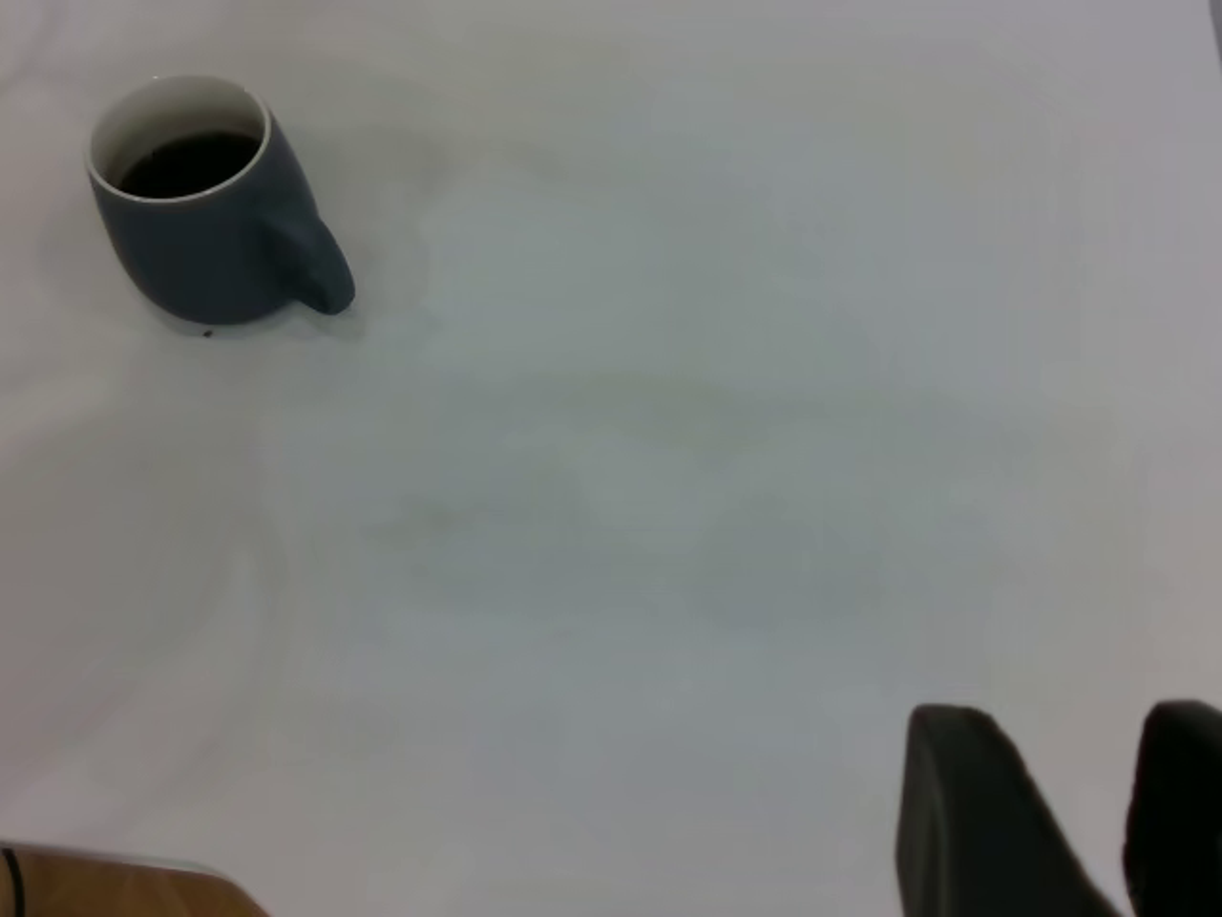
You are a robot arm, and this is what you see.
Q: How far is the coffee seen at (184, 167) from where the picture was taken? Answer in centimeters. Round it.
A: approx. 57 centimeters
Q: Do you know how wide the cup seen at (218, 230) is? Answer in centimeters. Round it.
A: approx. 9 centimeters
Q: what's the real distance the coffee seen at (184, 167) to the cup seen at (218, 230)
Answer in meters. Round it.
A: approx. 0.06 meters
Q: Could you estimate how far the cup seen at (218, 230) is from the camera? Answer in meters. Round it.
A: approx. 0.53 meters
